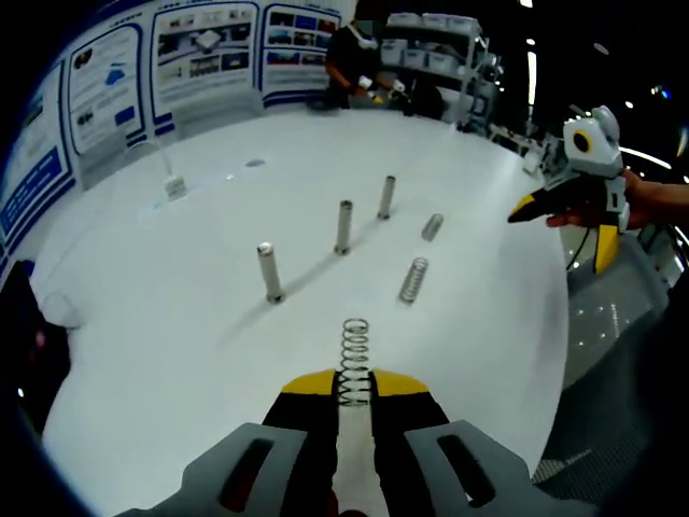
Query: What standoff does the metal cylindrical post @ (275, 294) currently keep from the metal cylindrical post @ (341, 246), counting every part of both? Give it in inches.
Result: 2.9 inches
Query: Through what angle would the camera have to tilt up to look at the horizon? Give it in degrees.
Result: 44°
